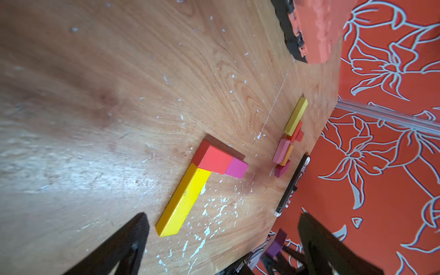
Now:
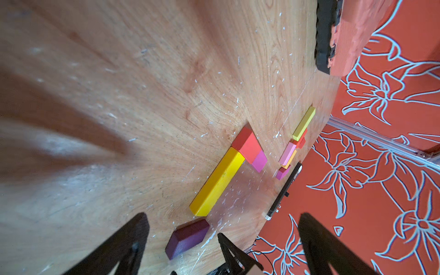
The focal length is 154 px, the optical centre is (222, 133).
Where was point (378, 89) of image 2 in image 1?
[387, 63]
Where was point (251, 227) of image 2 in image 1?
[256, 226]
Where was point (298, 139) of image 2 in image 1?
[290, 134]
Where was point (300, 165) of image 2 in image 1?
[307, 156]
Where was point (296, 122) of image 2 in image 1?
[285, 117]
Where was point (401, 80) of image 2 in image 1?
[412, 49]
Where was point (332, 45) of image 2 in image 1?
[296, 34]
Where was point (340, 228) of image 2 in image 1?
[359, 219]
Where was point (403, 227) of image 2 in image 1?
[434, 214]
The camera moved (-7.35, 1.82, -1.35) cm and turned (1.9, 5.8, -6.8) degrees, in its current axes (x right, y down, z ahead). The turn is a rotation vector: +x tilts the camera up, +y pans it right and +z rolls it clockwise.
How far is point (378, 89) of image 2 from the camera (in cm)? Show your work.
Same point in image 1: (387, 63)
Lens distortion: small, but non-square pixels can throw off triangulation
Depth: about 54.4 cm
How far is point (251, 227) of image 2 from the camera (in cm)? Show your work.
Same point in image 1: (256, 226)
Lens distortion: small, but non-square pixels can throw off triangulation
Depth: about 53.5 cm
